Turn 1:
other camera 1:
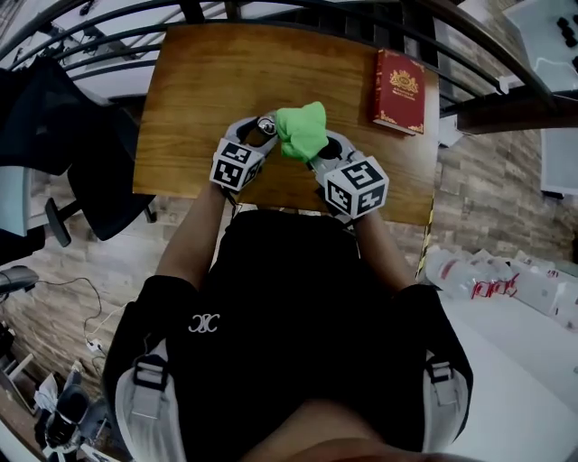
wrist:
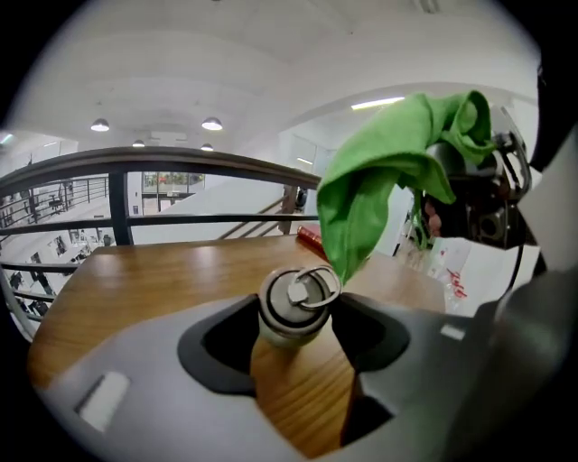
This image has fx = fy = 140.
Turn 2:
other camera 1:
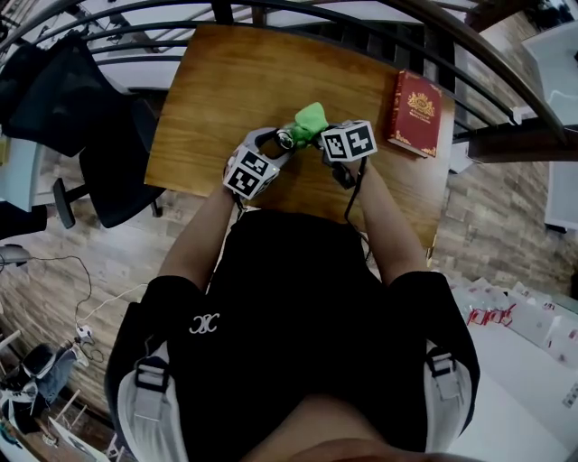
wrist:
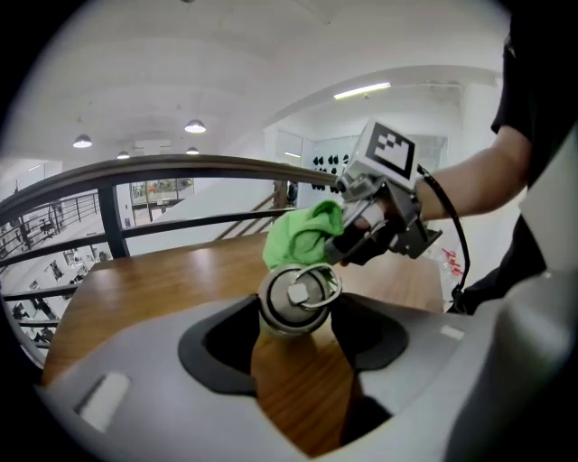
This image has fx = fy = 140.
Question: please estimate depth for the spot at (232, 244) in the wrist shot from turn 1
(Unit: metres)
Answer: 0.4 m

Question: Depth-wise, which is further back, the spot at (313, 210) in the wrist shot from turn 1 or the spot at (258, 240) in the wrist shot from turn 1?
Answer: the spot at (313, 210) in the wrist shot from turn 1

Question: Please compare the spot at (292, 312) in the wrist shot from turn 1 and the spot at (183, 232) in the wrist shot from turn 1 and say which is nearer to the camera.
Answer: the spot at (292, 312) in the wrist shot from turn 1

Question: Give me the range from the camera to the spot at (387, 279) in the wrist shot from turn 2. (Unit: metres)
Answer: 0.3 m

